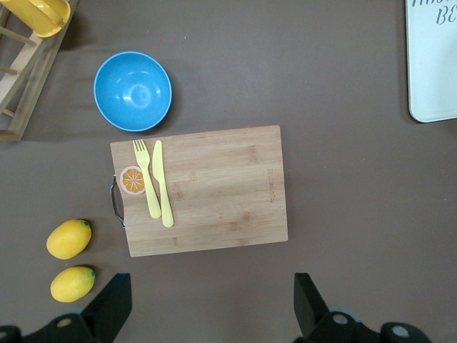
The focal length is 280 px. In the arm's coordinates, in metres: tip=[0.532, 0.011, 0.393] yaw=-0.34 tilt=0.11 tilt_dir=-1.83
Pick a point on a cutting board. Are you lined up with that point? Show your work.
Cutting board: at (224, 175)
Going straight down, the gripper lands at: (223, 167)
Offset right in the image ≈ 0.002 m
Offset up in the image ≈ -0.016 m
Image right, in the arm's axes = (cos(yaw), sin(yaw)) = (cos(-0.34), sin(-0.34)) = (0.943, -0.333)
Image up, in the arm's axes = (-sin(yaw), cos(yaw)) = (0.333, 0.943)
Move = offset right × image right + offset up × image up = 0.002 × (0.943, -0.333) + (-0.016) × (0.333, 0.943) = (-0.003, -0.016) m
Target = tip + move = (0.532, 0.011) + (-0.003, -0.016) = (0.529, -0.005) m
Length of the move = √((-0.003)² + (-0.016)²) = 0.016 m
Lined up (within 0.02 m)? 0.016 < 0.02, so yes
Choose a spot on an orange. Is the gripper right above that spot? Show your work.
Orange: at (132, 182)
Going straight down, the gripper lands at: (223, 167)
Offset right in the image ≈ -0.179 m
Offset up in the image ≈ -0.025 m
Image right, in the arm's axes = (cos(yaw), sin(yaw)) = (cos(-0.34), sin(-0.34)) = (0.943, -0.333)
Image up, in the arm's axes = (-sin(yaw), cos(yaw)) = (0.333, 0.943)
Move = offset right × image right + offset up × image up = -0.179 × (0.943, -0.333) + (-0.025) × (0.333, 0.943) = (-0.177, 0.036) m
Target = tip + move = (0.532, 0.011) + (-0.177, 0.036) = (0.355, 0.047) m
Length of the move = √((-0.177)² + 0.036²) = 0.181 m
Lined up (within 0.02 m)? 0.181 ≥ 0.02, so no
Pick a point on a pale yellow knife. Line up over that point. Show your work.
Pale yellow knife: at (158, 160)
Going straight down, the gripper lands at: (223, 167)
Offset right in the image ≈ -0.126 m
Offset up in the image ≈ 0.017 m
Image right, in the arm's axes = (cos(yaw), sin(yaw)) = (cos(-0.34), sin(-0.34)) = (0.943, -0.333)
Image up, in the arm's axes = (-sin(yaw), cos(yaw)) = (0.333, 0.943)
Move = offset right × image right + offset up × image up = -0.126 × (0.943, -0.333) + 0.017 × (0.333, 0.943) = (-0.113, 0.058) m
Target = tip + move = (0.532, 0.011) + (-0.113, 0.058) = (0.419, 0.069) m
Length of the move = √((-0.113)² + 0.058²) = 0.127 m
Lined up before the move (within 0.02 m)? 0.127 ≥ 0.02, so no
